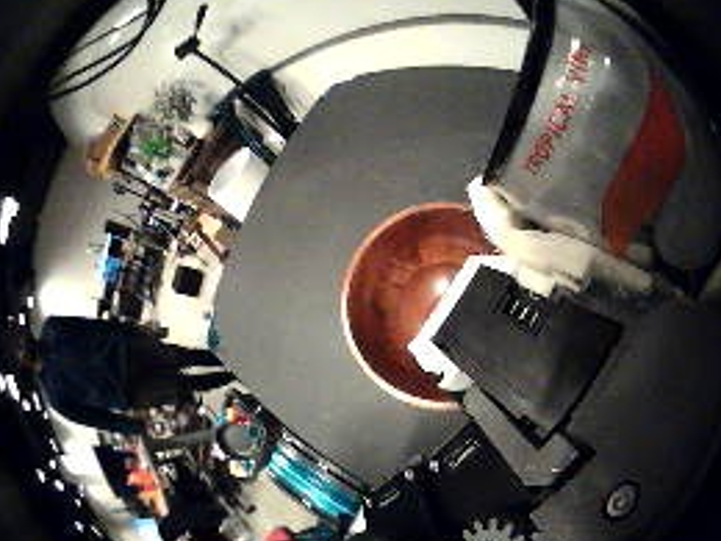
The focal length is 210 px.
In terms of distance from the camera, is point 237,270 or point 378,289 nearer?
point 378,289

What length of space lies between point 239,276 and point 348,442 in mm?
384

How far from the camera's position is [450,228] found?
21.0 cm

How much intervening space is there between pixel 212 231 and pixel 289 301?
148.7 cm

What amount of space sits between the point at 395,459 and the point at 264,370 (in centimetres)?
25.3

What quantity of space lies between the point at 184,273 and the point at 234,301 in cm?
223.8

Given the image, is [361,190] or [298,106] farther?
[298,106]

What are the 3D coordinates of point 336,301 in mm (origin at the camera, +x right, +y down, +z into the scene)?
(-35, 45, 315)

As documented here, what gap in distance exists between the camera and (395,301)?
9.44 inches

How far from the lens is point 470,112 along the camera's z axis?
33.6 centimetres

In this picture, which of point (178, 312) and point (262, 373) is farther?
point (178, 312)

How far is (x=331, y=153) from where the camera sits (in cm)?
44.1

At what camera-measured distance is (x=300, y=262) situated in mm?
368

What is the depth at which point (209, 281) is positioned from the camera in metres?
2.06

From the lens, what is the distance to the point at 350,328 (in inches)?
7.63

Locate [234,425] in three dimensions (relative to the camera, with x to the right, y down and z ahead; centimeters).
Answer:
(-71.5, 84.6, 89.3)

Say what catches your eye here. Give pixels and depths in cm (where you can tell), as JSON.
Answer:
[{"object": "round dark grey table", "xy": [306, 209], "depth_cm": 40.7}, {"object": "reddish-brown bowl", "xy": [395, 298], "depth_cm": 24.0}, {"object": "silver can", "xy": [597, 126]}]

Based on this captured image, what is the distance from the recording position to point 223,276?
46.1cm
